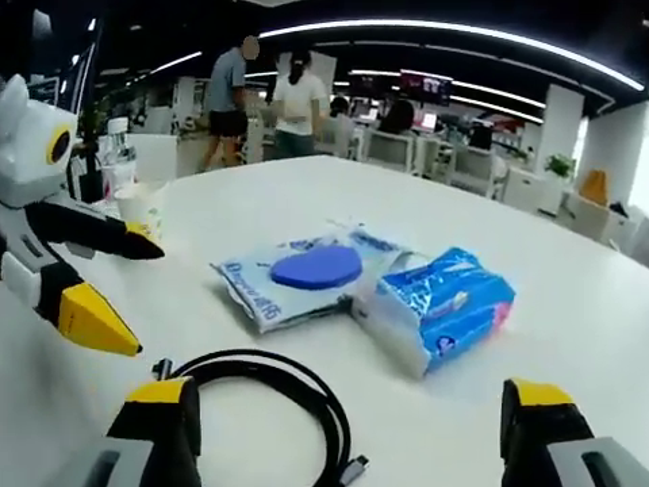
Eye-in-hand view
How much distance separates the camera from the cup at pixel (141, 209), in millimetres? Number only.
290
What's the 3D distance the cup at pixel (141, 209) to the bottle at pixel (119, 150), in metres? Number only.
0.113
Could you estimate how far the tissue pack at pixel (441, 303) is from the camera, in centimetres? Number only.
20.3
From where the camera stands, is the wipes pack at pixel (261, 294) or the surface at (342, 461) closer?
surface at (342, 461)
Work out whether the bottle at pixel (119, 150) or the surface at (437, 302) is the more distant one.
bottle at pixel (119, 150)
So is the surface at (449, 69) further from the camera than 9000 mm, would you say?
No.
